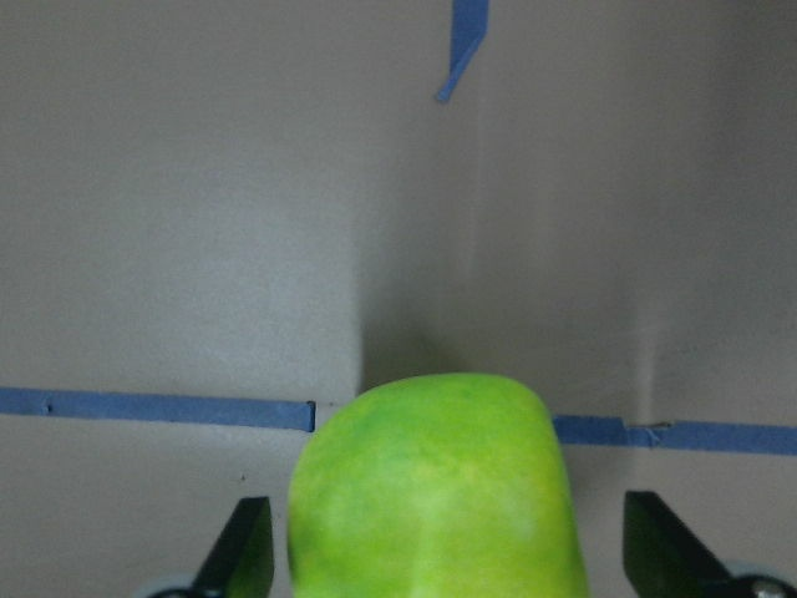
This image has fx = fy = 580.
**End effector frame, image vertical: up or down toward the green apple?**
Up in the wrist-cam view.

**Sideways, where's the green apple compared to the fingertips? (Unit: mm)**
It comes to 5 millimetres to the left.

